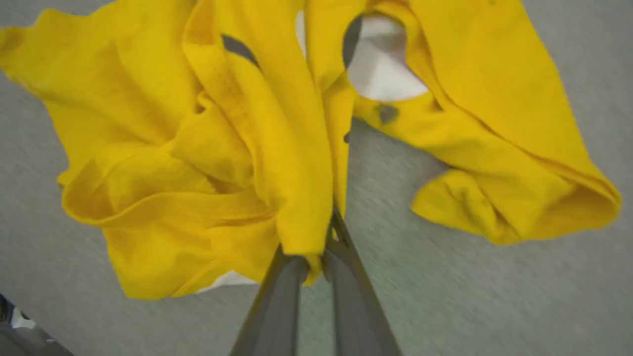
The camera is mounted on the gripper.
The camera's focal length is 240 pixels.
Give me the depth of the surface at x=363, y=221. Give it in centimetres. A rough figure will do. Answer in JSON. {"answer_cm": 12}
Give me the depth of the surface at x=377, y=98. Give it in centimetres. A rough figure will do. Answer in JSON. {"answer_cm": 11}
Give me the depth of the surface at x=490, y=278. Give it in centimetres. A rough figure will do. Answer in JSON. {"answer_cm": 13}
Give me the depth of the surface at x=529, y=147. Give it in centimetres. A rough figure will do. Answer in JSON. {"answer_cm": 11}
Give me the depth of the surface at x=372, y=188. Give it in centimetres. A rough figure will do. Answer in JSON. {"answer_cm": 12}
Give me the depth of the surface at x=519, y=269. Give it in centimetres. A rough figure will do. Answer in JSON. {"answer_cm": 13}
